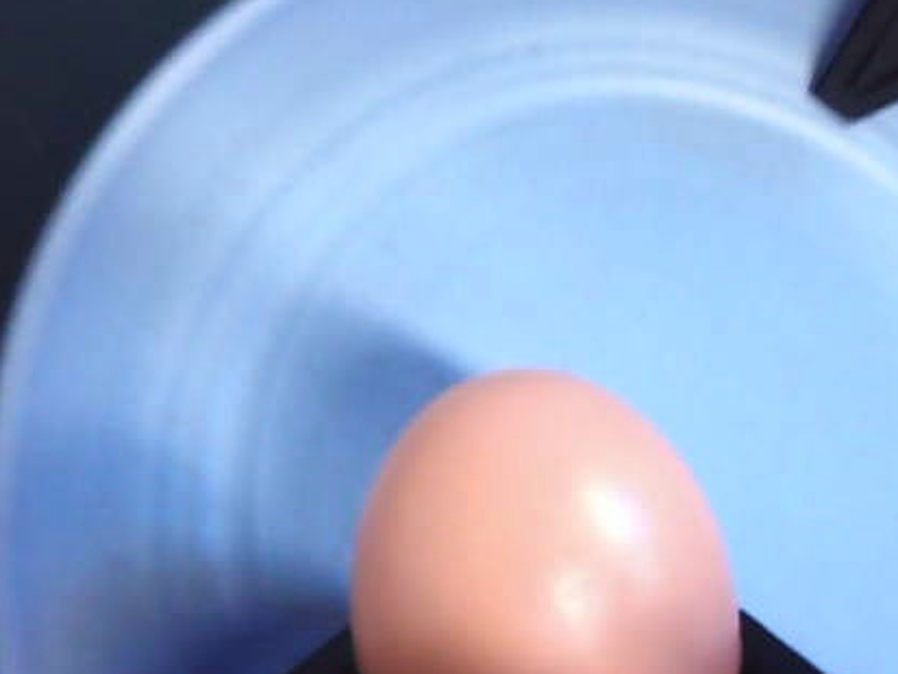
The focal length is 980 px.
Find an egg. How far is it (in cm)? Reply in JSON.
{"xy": [544, 620], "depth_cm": 9.7}
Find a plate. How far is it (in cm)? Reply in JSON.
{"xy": [505, 131], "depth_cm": 18.7}
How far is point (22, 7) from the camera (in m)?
0.284
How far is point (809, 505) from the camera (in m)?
0.179
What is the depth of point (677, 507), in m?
0.108
